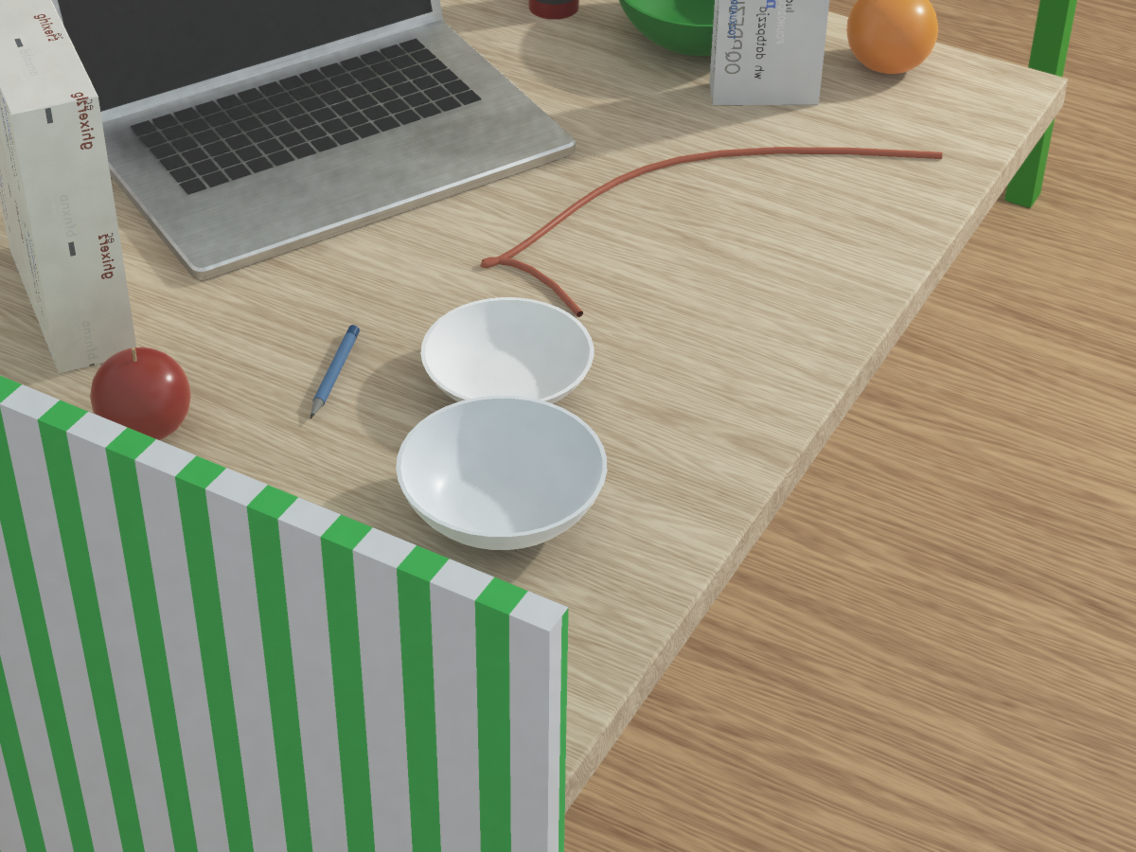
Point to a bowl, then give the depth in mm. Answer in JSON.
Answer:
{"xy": [502, 470], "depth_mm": 1447}

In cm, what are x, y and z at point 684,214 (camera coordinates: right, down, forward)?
(9.1, -16.5, 167.9)

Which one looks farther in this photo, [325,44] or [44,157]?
[325,44]

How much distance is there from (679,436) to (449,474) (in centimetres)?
16.4

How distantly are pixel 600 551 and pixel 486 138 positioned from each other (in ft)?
1.535

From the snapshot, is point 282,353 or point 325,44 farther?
point 325,44

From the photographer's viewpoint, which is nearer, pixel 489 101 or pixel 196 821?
pixel 196 821

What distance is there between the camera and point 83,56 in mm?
1719

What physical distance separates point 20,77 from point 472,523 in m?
0.416

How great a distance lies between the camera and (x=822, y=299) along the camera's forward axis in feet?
5.249

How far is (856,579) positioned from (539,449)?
3.810ft

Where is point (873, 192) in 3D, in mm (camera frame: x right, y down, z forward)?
(241, -184, 1705)

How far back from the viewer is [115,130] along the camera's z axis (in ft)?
5.698

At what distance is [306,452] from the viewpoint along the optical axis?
4.808ft

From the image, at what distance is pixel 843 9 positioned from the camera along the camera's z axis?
3.529 m

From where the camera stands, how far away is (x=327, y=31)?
5.973 feet

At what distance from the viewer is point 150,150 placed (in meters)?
1.715

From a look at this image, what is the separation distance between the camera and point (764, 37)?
1.754 meters
